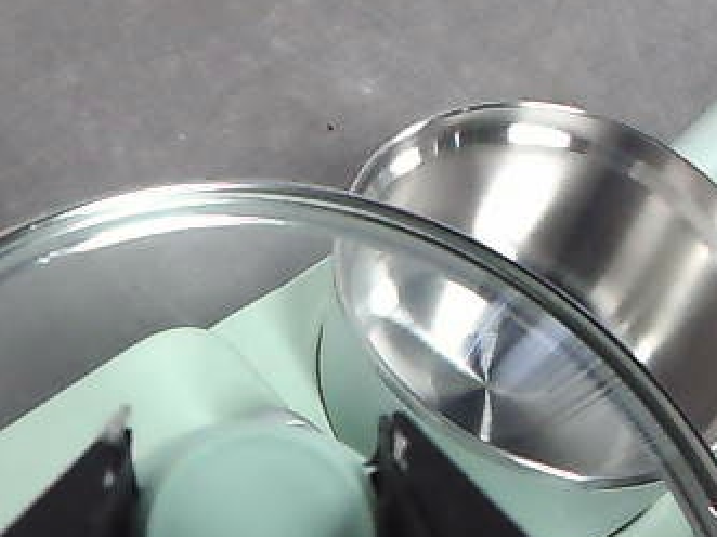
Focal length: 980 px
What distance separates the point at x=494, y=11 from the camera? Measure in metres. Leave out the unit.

0.638

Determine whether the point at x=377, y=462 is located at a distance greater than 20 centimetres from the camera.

No.

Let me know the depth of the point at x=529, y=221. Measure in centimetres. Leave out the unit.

39.3

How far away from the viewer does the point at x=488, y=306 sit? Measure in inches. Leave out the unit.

7.3

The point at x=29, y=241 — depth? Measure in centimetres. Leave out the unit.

16.6

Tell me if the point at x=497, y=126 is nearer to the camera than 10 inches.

No.

